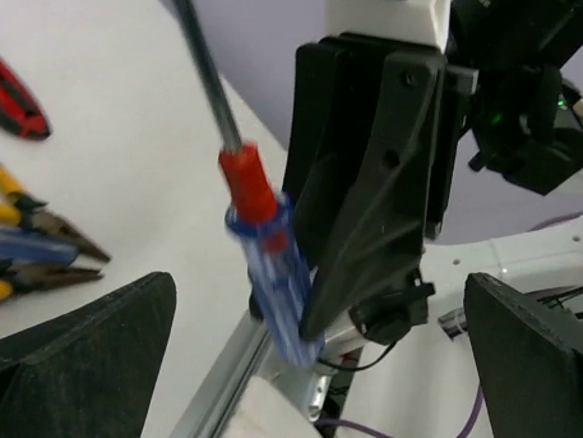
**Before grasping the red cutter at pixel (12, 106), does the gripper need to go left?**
Yes.

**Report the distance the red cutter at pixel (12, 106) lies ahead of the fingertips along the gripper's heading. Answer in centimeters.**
26.0 centimeters.

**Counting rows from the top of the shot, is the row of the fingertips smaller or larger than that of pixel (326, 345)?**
Smaller.

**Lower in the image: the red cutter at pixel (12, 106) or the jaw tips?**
The jaw tips.

